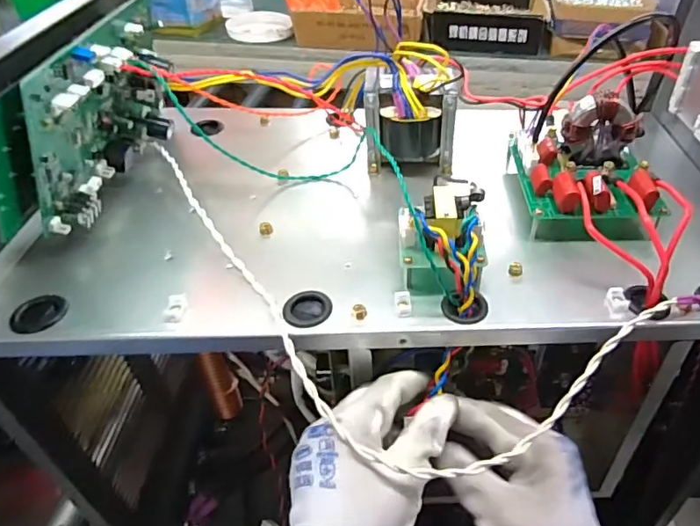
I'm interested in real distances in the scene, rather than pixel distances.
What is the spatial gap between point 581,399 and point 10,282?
0.422 m

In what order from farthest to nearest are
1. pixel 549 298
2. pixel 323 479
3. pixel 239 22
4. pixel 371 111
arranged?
pixel 239 22, pixel 371 111, pixel 549 298, pixel 323 479

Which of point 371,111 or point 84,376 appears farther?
point 84,376

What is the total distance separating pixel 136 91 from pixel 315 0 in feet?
1.339

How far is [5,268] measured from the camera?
1.241 ft

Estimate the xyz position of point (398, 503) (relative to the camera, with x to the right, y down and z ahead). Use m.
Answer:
(0.028, 0.125, 0.275)

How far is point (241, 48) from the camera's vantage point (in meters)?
0.789

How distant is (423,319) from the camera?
323 millimetres

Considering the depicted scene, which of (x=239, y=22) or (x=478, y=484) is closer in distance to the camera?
(x=478, y=484)

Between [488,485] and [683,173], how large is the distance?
0.349 m

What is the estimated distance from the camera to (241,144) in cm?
53.4

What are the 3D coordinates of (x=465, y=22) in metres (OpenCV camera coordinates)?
(0.169, -0.350, 0.711)

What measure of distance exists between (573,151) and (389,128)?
15.3cm

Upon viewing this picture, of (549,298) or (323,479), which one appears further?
(549,298)

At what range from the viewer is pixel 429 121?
0.416m

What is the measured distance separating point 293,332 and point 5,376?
211 millimetres

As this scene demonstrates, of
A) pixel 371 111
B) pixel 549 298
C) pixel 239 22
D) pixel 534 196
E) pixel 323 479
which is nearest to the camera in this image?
pixel 323 479

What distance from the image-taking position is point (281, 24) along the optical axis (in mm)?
827

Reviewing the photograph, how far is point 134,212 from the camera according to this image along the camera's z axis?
0.445 m

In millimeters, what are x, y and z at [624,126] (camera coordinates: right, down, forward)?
(220, -109, 374)

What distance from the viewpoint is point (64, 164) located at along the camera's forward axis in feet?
1.216

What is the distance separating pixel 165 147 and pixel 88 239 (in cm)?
10.0

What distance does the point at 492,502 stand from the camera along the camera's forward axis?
0.292 m
